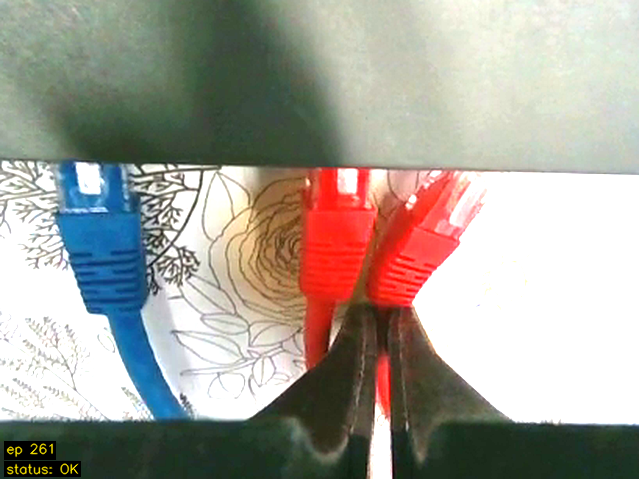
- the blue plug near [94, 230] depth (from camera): 12 centimeters.
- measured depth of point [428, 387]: 9 centimeters.
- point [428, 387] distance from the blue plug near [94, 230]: 7 centimeters.
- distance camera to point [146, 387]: 14 centimeters.
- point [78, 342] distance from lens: 14 centimeters.
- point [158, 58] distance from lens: 10 centimeters.
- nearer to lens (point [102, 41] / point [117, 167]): Point [102, 41].
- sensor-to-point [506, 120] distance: 10 centimeters.
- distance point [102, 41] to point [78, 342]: 8 centimeters.
